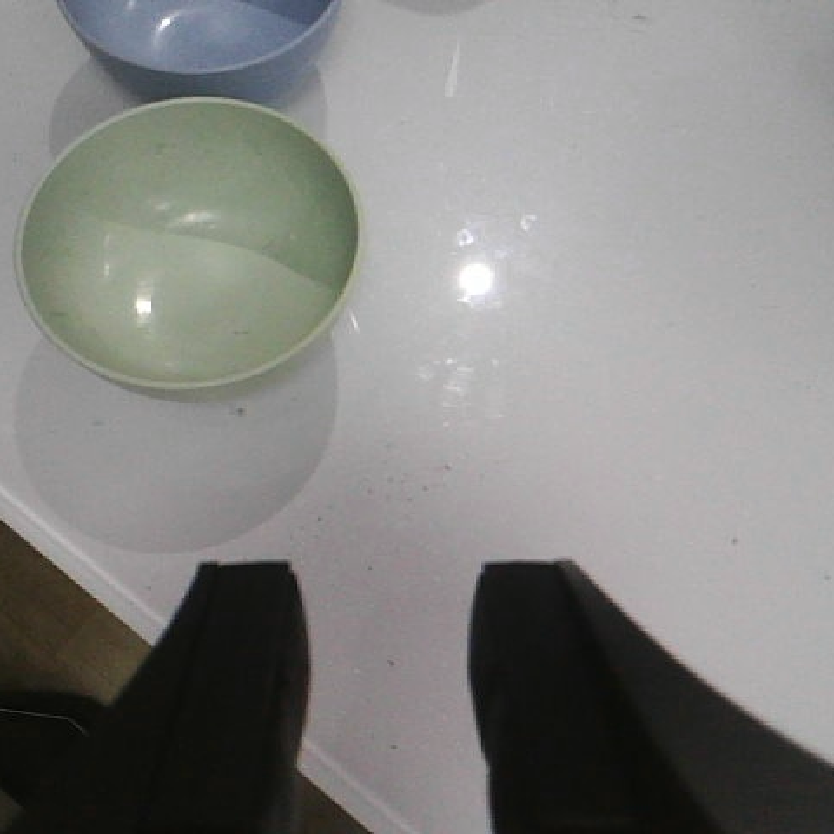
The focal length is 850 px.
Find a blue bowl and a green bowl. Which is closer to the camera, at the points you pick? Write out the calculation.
Blue bowl: pixel (167, 47), depth ≈ 44.7 cm
Green bowl: pixel (186, 251), depth ≈ 38.2 cm
Compare the depths: 38.2 < 44.7
Closer to the camera: green bowl
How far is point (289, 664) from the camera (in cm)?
9.5
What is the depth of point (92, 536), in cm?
34.3
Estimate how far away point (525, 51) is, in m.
0.453
